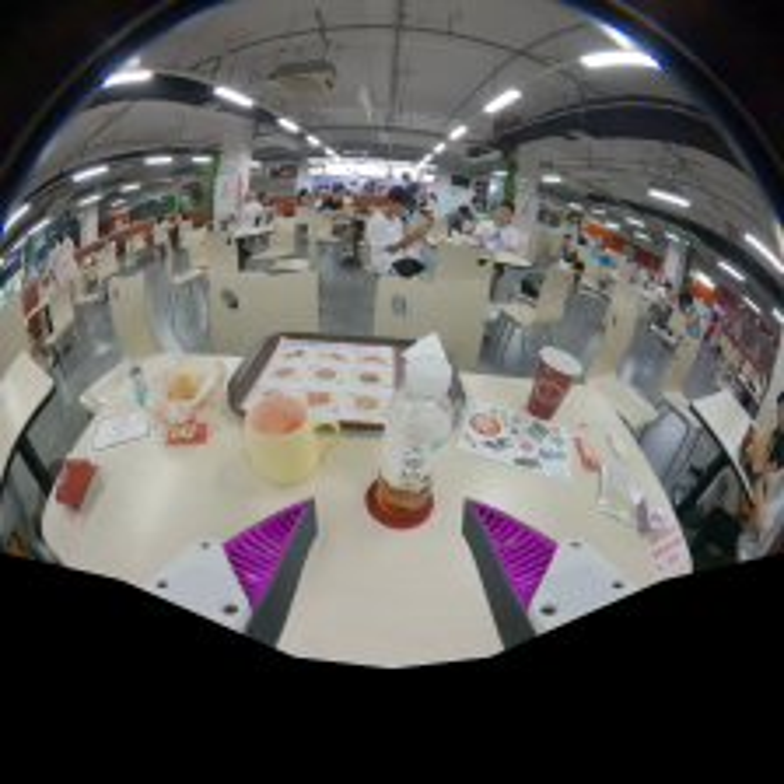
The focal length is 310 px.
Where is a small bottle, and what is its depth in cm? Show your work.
Position in the image: (421, 411)
Endpoints: (385, 431), (444, 441)
Size in pixels = √((444 - 385)² + (441 - 431)²) = 60 px
Physical size ≈ 5.7 cm
Depth = focal length · physical size / size in pixels = 310 · 5.7 / 60 = 29.4 cm
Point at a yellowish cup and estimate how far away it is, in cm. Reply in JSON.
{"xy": [285, 446], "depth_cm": 34.7}
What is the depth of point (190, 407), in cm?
44.3
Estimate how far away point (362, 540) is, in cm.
33.6
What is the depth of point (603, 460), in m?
0.477
